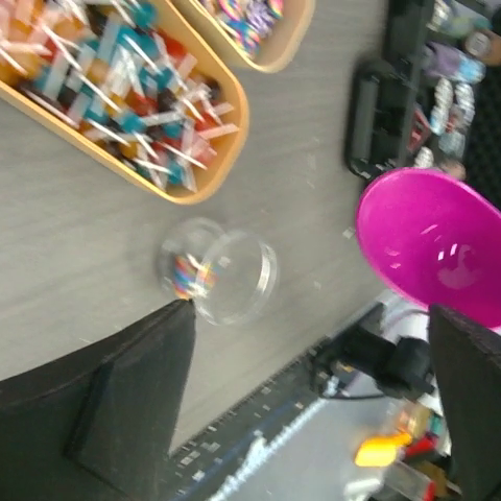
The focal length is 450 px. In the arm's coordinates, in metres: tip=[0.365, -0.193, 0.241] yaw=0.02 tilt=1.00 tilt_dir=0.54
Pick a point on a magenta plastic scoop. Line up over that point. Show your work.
Magenta plastic scoop: at (448, 251)
Going straight down, the gripper lands at: (13, 188)
Error right in the picture ≈ 0.118 m
Error up in the picture ≈ -0.022 m
Picture right, in the arm's axes = (cos(yaw), sin(yaw)) = (cos(0.02), sin(0.02)) = (1.000, 0.020)
Picture up, in the arm's axes = (-sin(yaw), cos(yaw)) = (-0.020, 1.000)
Move = error right × picture right + error up × picture up = 0.118 × (1.000, 0.020) + (-0.022) × (-0.020, 1.000) = (0.118, -0.020) m
New position = tip + move = (0.365, -0.193) + (0.118, -0.020) = (0.483, -0.213) m
Distance to move = √(0.118² + (-0.020)²) = 0.120 m
Lined up before moving (within 0.02 m)? 0.120 ≥ 0.02, so no
